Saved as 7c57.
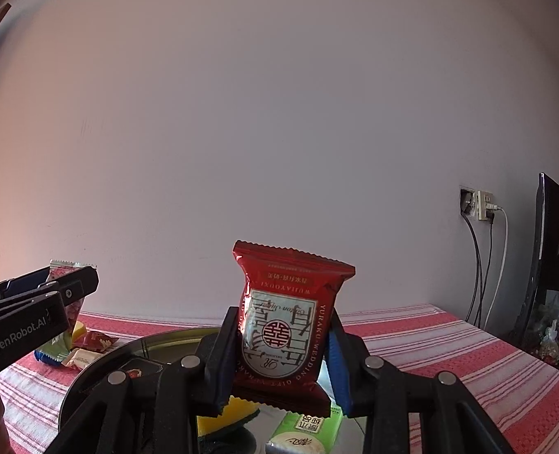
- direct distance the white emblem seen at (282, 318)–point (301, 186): 44.2 cm
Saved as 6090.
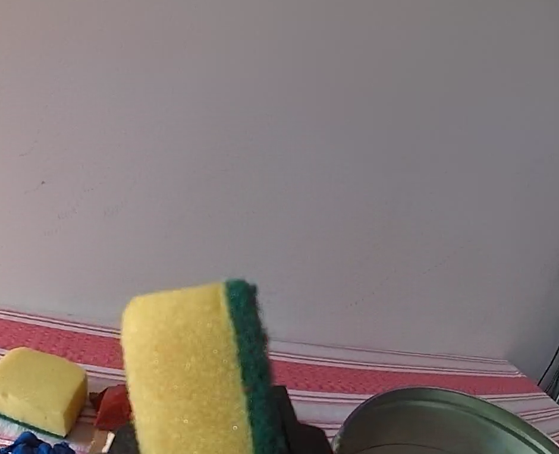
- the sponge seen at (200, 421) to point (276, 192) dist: 32.8 cm
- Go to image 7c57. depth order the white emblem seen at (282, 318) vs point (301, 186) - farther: Point (301, 186)
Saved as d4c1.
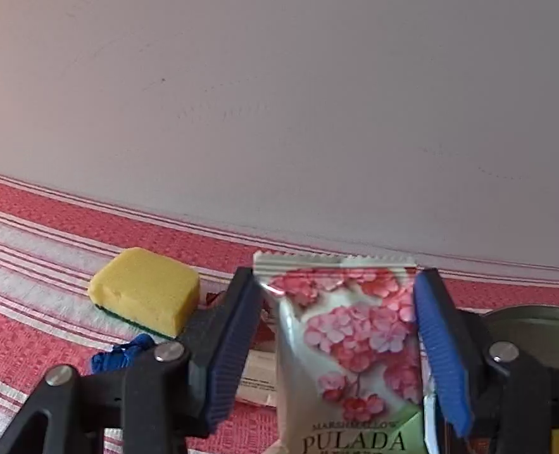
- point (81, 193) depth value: 40.2 cm
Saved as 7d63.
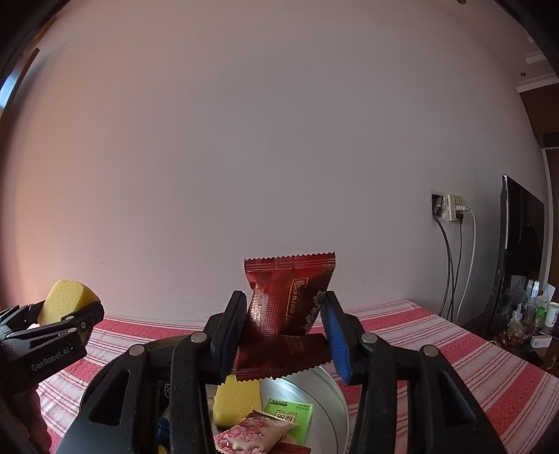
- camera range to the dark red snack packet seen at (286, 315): 11.1 cm
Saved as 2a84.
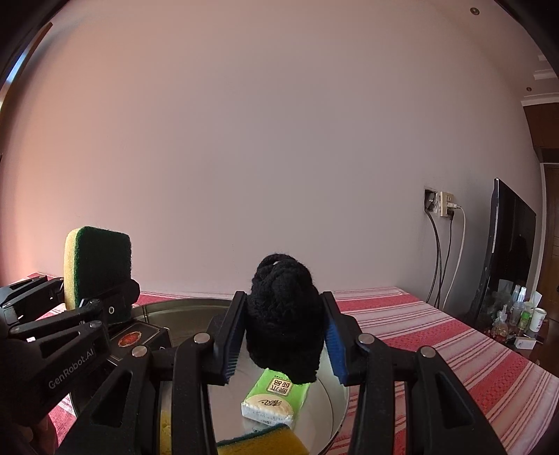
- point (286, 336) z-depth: 9.5 cm
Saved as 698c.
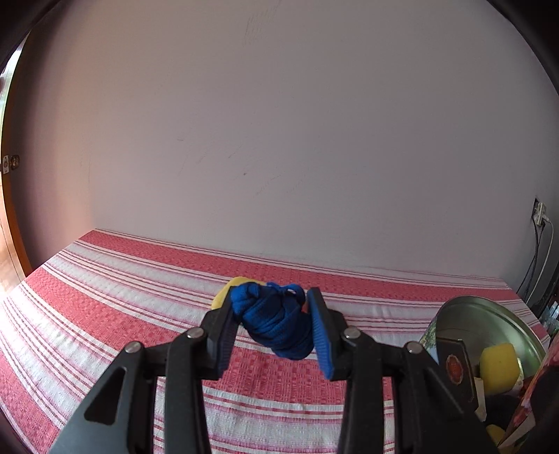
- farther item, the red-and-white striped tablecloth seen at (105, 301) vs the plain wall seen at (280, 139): The plain wall
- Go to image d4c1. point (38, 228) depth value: 32.6 cm
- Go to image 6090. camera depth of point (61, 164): 30.5 cm
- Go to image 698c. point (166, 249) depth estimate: 37.7 cm
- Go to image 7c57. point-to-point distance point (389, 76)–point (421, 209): 37.0 cm
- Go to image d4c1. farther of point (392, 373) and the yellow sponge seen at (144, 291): The yellow sponge seen at (144, 291)
